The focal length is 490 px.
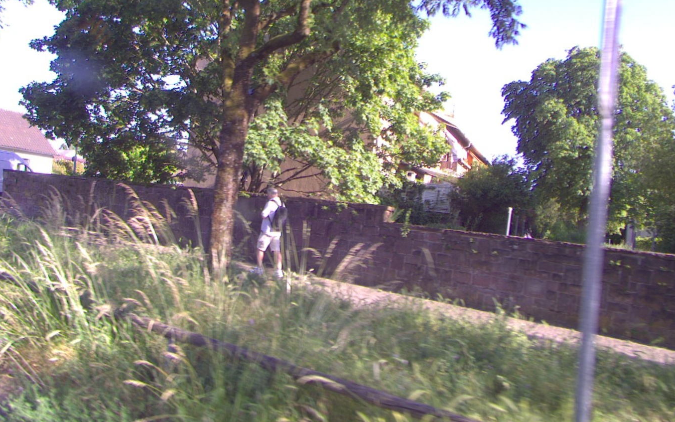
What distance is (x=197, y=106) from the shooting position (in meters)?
11.0

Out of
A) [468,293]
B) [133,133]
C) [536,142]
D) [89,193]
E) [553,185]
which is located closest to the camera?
[468,293]

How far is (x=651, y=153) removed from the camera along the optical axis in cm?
2158

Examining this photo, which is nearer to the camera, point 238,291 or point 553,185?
point 238,291

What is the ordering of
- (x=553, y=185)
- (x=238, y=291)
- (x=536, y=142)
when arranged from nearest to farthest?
(x=238, y=291) < (x=553, y=185) < (x=536, y=142)

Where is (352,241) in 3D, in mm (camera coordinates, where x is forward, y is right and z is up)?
(9940, 291, -601)

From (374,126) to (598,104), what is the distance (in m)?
11.0

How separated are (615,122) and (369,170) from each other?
33.8 feet

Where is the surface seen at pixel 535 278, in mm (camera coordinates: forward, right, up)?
(8419, 3260, -1077)

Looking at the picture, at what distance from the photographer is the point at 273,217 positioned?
9619 millimetres

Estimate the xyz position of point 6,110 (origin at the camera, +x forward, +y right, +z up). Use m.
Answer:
(36.25, -25.63, 7.48)

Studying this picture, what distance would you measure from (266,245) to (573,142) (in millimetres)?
35989

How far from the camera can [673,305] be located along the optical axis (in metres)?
7.61

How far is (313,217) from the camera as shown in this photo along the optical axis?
1035 centimetres

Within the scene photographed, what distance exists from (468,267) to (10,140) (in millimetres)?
35793

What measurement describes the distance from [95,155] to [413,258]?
38.4 feet

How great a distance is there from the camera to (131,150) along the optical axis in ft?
57.4

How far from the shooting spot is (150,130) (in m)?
18.2

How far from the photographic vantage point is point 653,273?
25.3ft

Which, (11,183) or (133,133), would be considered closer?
(11,183)

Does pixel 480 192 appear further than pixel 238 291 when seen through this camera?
Yes

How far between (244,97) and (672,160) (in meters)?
17.5

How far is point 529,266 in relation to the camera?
8.50 metres
